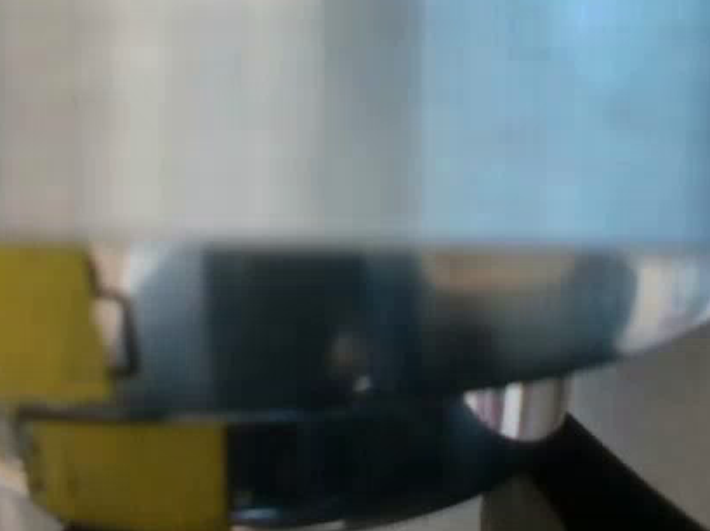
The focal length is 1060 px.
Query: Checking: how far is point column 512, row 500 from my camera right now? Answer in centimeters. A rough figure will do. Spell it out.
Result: ten centimetres
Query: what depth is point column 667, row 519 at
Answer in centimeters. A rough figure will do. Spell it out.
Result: eight centimetres
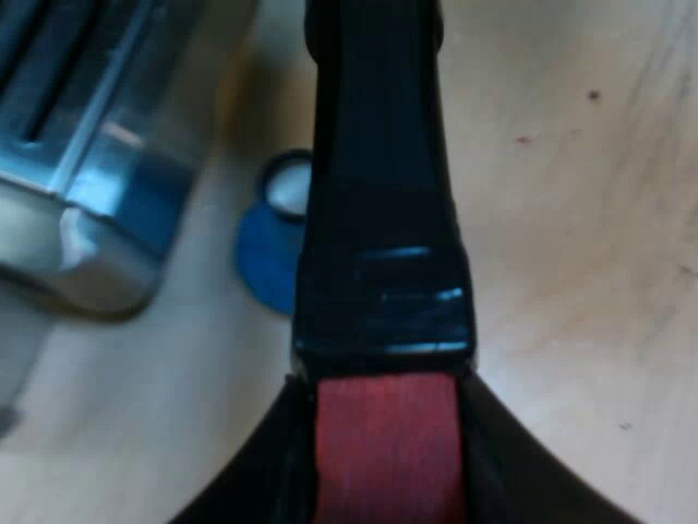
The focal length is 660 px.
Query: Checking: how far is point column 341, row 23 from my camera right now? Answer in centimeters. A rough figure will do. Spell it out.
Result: twelve centimetres
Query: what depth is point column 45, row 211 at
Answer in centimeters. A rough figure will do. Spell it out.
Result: nineteen centimetres
